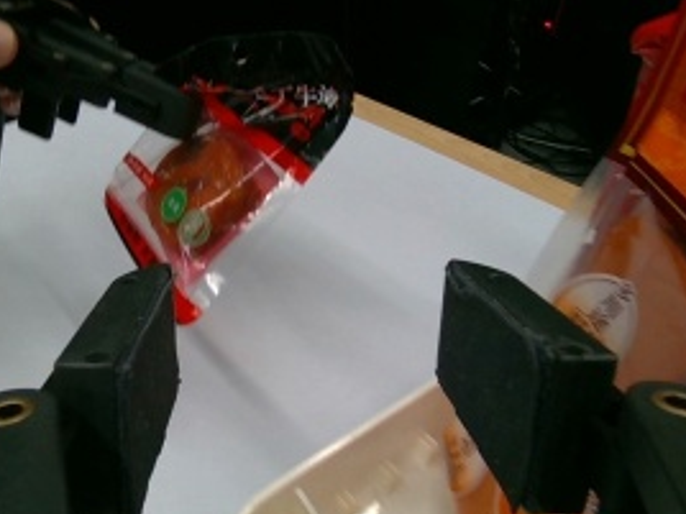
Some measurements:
Depth reading at the spot at pixel [400, 446]? A rough figure will do. Tell me briefly. Depth: 25 centimeters.
Can you tell how far the spot at pixel [193, 464] is from the camera? A rough figure will do. Answer in a sentence. It's 26 centimeters away.
i need the depth for the spot at pixel [93, 124]
A rough figure will do. Answer in a sentence. I'd estimate 53 centimeters.
Along the optical axis, what's the offset from the spot at pixel [180, 492] to the spot at pixel [513, 257]? A rough figure will do. Tell me briefly. 16 centimeters, approximately.
Distance from the spot at pixel [193, 464] to the spot at pixel [93, 124]? A rough figure will do. Tell me briefly. Roughly 40 centimeters.
Camera-to-spot at pixel [24, 402] range? A rough figure will do. Answer in a sentence. The depth is 6 centimeters.
Kindly provide the distance between the spot at pixel [513, 257] and the spot at pixel [400, 446]. A rough figure will do. Tell me briefly. About 20 centimeters.
Let me know the depth of the spot at pixel [83, 359]. A rough figure will do. Tell me briefly. Somewhere near 6 centimeters.
